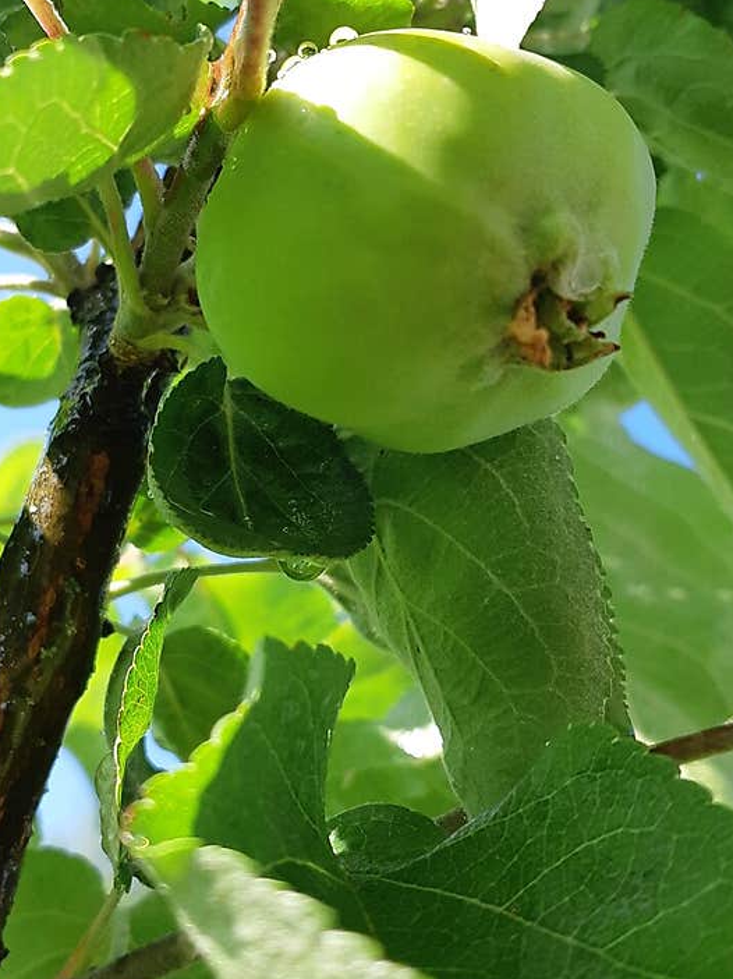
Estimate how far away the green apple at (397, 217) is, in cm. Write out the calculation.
Edges: (197, 240), (649, 240)
Physical size ≈ 4.6 cm
Size in pixels = 649 − 197 = 452 px
Focal length ≈ 1290 px
Distance = focal length × physical size ÷ size in pixels = 1290 × 4.6 ÷ 452 = 13.1 cm
